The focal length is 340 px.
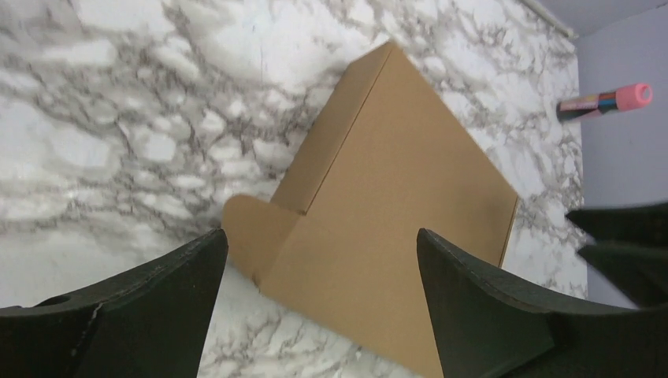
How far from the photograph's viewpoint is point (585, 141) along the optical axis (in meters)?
0.751

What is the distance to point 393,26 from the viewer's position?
398mm

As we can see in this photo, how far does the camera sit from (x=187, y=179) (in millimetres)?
254

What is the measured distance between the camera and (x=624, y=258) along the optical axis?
0.264 metres

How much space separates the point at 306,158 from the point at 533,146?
0.484 m

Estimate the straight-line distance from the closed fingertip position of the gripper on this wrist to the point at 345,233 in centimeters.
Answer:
11.2

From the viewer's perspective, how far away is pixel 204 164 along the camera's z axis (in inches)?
10.30

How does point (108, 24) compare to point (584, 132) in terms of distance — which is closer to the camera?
point (108, 24)

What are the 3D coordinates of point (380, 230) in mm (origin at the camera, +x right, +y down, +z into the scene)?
(35, 31, 281)

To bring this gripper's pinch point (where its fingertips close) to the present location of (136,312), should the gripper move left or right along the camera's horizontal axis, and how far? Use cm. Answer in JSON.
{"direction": "left", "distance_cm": 4.1}

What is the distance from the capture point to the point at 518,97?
57.1 cm

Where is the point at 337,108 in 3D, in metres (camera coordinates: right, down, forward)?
(0.000, -0.074, 0.300)

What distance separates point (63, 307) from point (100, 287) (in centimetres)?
1.8

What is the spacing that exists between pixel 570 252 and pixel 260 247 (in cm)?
67.4

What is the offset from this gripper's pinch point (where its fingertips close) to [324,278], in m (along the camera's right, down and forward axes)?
(-0.002, 0.043, 0.097)

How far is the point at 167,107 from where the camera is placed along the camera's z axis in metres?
0.248

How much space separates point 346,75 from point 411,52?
0.130m

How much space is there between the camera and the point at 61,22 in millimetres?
214

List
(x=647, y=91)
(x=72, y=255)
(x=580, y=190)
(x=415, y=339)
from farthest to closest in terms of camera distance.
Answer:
(x=580, y=190) → (x=647, y=91) → (x=415, y=339) → (x=72, y=255)

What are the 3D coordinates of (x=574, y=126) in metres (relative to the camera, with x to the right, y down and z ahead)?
(0.501, -0.141, 0.712)

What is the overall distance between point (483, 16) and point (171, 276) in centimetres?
58.2

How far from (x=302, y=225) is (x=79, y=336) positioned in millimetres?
174

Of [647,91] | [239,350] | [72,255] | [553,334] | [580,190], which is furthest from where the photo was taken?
[580,190]

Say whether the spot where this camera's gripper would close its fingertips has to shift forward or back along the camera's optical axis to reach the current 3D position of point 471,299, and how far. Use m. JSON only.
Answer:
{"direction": "back", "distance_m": 0.058}

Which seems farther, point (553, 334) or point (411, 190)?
point (411, 190)

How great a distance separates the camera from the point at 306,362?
304 millimetres

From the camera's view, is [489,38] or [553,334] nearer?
[553,334]
